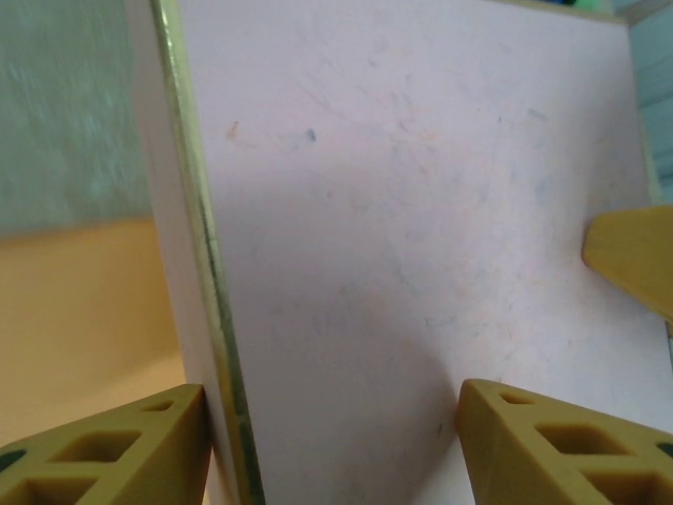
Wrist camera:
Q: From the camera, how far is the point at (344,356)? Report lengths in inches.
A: About 3.3 in.
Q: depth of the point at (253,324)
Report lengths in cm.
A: About 7.6 cm.
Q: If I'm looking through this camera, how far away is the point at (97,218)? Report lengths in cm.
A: About 19.0 cm.
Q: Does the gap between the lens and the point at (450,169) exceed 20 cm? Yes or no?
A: No.
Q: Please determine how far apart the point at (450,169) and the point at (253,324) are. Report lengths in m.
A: About 0.058 m.
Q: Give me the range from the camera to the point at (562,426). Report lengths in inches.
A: About 2.8 in.
